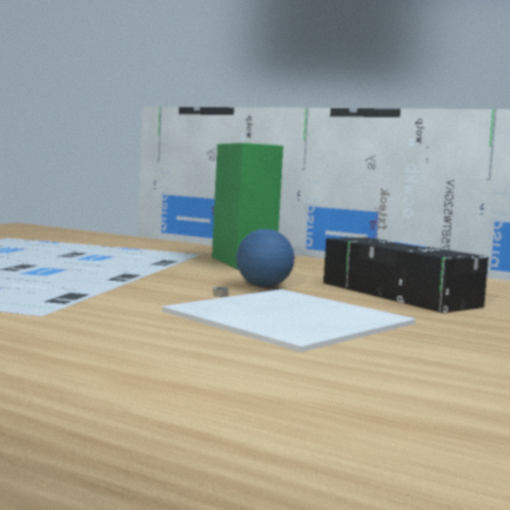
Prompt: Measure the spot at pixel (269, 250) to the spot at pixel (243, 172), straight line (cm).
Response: 11.1 cm

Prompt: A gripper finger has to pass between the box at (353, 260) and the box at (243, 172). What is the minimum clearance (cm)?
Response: 6.7 cm

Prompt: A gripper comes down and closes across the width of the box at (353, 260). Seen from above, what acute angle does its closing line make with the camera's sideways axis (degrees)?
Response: 37 deg

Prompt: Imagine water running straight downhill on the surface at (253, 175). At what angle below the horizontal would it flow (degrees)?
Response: 90 deg

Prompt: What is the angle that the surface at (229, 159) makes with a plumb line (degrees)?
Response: 0 deg

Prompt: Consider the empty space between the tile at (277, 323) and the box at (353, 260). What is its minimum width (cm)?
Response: 4.3 cm

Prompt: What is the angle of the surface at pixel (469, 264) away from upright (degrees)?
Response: 1 deg

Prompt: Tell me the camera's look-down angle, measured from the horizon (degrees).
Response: 7 deg

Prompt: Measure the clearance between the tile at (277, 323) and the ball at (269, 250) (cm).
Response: 1.1 cm

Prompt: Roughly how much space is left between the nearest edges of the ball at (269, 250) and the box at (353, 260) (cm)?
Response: 3.3 cm

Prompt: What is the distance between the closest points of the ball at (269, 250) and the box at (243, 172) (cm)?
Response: 5.6 cm

